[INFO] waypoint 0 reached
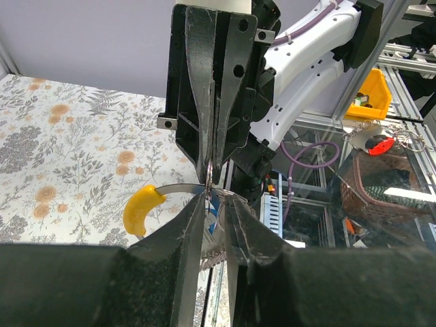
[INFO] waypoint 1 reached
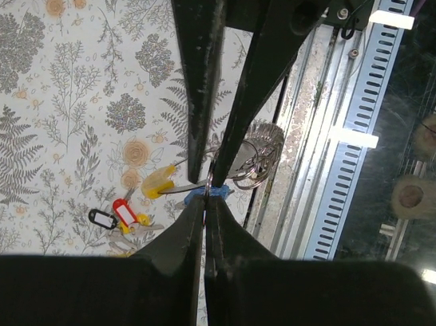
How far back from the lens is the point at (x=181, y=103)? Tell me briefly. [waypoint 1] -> Somewhere near 45 centimetres.
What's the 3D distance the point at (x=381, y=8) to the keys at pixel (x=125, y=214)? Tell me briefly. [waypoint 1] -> I'd say 46 centimetres.
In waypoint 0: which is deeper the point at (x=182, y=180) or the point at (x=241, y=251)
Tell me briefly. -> The point at (x=182, y=180) is the more distant one.
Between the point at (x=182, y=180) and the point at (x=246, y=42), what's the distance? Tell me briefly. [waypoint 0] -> Roughly 45 centimetres.
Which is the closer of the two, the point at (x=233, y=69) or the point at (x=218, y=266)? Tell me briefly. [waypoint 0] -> Should be the point at (x=233, y=69).
